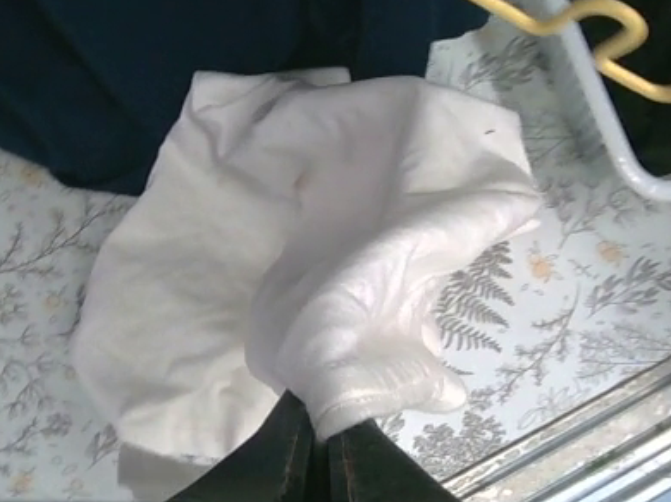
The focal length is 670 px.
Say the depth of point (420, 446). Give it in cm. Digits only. 50.0
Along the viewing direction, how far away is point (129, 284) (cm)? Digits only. 49.2
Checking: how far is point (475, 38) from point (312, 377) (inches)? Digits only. 19.1
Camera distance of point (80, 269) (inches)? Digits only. 19.6
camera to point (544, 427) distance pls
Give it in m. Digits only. 0.511
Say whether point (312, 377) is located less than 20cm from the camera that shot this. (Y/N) Y
